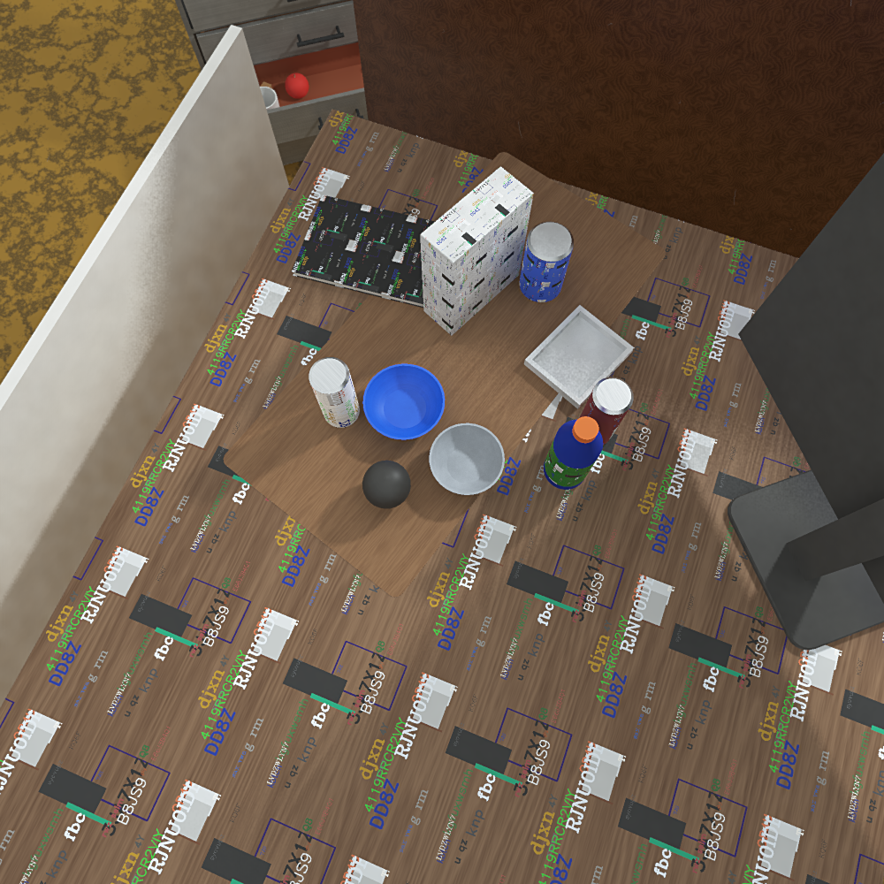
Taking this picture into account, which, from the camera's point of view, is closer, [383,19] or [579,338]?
[579,338]

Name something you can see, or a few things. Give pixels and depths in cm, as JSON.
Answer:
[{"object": "tray", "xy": [578, 355], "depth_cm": 112.1}, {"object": "can", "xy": [545, 261], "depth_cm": 104.3}]

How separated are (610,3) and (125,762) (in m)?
1.22

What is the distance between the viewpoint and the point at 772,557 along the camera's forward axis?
101.5 cm

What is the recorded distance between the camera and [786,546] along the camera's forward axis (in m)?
1.02

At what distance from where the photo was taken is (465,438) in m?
1.07

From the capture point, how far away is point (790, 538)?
102.3 centimetres

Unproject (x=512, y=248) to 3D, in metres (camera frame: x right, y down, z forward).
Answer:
(0.101, -0.276, 1.067)

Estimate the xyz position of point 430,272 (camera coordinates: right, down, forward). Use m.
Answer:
(-0.015, -0.232, 1.022)

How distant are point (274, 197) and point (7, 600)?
2.939 feet

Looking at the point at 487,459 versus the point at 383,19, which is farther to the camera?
the point at 383,19

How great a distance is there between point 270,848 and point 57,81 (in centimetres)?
247.7

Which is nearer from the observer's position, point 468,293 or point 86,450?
point 468,293

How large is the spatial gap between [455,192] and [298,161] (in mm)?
1256

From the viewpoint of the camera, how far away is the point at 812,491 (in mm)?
1045

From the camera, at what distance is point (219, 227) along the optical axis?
4.455 ft

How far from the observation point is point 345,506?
3.438 ft

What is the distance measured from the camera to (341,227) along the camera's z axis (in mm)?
1185
